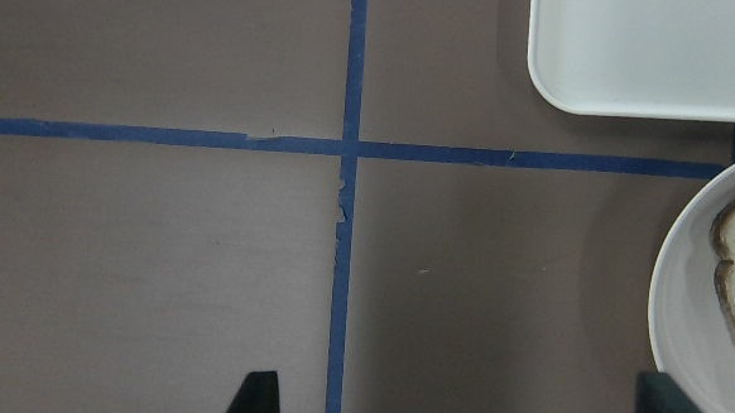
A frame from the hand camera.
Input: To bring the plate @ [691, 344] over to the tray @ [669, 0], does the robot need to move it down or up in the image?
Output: Up
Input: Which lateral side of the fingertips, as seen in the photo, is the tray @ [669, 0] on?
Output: Right
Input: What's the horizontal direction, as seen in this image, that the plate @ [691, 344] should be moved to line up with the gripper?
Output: Left
